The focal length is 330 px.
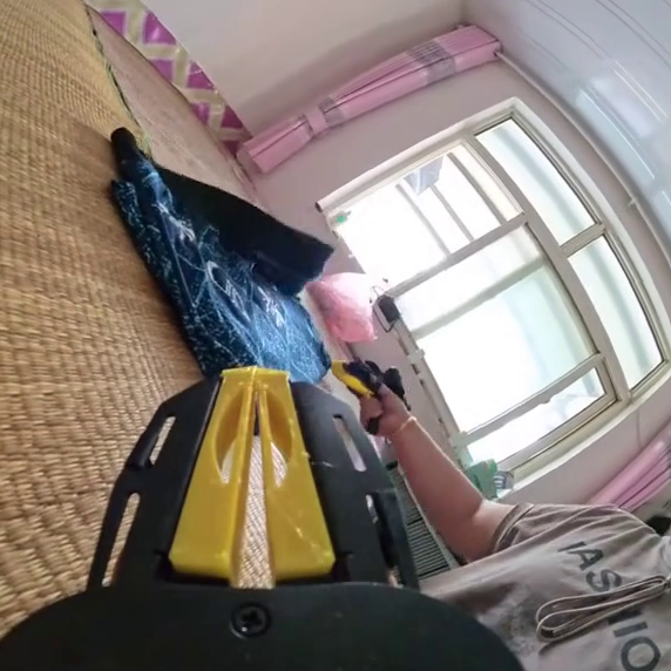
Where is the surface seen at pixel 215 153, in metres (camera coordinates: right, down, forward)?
(-0.559, -0.939, 1.465)

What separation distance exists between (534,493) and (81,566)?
8.716 feet

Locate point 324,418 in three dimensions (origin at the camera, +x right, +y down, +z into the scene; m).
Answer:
(-0.003, 0.025, 0.098)

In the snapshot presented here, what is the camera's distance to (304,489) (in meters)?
0.07

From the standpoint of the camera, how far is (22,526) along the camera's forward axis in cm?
7.5

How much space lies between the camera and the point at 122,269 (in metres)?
0.24

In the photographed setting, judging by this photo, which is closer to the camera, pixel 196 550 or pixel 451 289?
pixel 196 550

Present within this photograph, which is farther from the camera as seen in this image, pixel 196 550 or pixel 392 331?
pixel 392 331

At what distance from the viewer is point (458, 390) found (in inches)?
90.41

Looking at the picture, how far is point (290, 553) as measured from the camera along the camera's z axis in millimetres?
60

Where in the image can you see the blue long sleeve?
[210,263]

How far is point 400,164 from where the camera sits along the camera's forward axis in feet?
8.02

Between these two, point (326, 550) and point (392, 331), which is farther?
point (392, 331)

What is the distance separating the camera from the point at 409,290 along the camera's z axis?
2.38 m

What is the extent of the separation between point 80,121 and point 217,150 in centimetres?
160.6

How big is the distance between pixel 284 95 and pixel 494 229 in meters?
1.87

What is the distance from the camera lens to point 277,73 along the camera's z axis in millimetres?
2026

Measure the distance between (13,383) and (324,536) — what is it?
153 mm
